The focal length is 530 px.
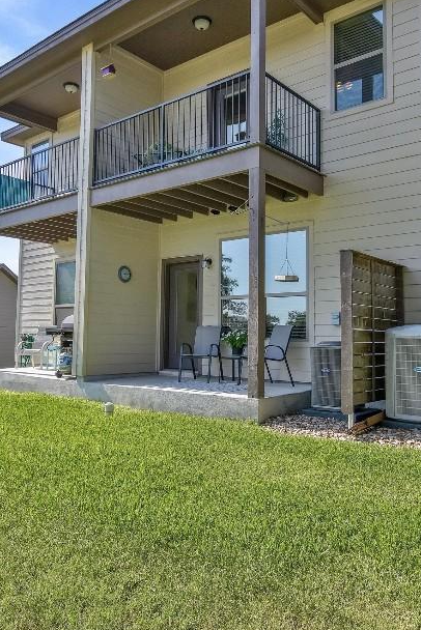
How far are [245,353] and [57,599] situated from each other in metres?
5.67

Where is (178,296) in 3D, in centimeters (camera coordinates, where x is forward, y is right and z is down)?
(904, -54, -31)

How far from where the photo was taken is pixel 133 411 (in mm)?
6295

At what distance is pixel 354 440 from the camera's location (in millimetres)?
4678

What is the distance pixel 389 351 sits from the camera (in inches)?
206

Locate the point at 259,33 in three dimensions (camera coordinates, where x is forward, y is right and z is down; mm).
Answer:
(5757, 548, -3131)

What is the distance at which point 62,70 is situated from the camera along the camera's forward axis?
8.57 metres

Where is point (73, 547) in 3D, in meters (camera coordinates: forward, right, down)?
(2.50, -0.63, 1.07)

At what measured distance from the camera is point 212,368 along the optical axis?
831 cm

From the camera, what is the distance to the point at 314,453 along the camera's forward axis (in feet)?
13.8

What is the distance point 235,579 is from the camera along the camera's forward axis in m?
2.20

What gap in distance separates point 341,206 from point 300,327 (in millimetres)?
1707

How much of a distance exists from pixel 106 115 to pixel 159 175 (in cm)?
219

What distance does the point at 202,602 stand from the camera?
6.65ft

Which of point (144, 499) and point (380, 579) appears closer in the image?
point (380, 579)

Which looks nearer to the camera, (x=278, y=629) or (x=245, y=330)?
(x=278, y=629)

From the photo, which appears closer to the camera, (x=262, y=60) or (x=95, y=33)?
(x=262, y=60)

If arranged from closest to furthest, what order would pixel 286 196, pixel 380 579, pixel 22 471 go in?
pixel 380 579 → pixel 22 471 → pixel 286 196

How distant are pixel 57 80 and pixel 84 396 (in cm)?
555

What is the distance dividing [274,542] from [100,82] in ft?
25.3

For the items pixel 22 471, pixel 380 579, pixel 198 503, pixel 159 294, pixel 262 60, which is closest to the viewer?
pixel 380 579

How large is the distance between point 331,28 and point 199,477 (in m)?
6.24

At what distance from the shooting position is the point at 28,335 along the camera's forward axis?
10.9m
